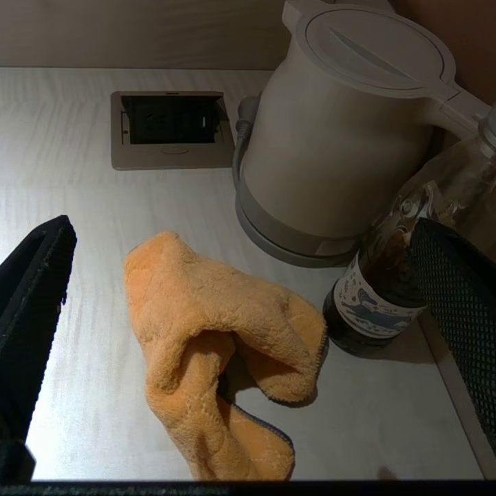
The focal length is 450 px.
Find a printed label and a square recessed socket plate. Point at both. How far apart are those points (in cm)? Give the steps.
Printed label: at (381, 319), depth ≈ 32.0 cm
Square recessed socket plate: at (169, 125), depth ≈ 50.1 cm
Offset in the image plane ≈ 25.5 cm
Depth offset = 50.1 - 32.0 = 18.1 cm
Straight-line distance = √(offset in the image plane² + depth offset²) = √(25.5² + 18.1²) = 31.3 cm
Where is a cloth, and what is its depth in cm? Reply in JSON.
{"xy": [209, 312], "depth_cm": 26.7}
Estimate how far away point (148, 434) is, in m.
0.326
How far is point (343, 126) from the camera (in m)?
0.304
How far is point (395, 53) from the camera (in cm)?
30.1
